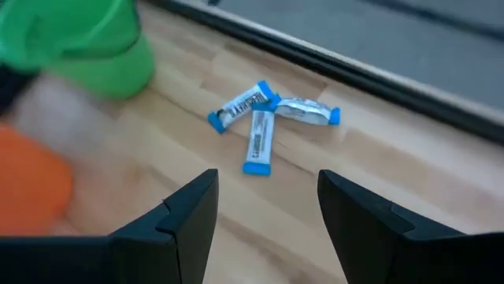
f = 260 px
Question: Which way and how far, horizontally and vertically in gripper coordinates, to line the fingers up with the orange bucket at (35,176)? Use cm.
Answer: Left: 25.8 cm, down: 8.5 cm

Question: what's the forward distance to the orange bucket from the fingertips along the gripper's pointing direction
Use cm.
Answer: About 16.2 cm

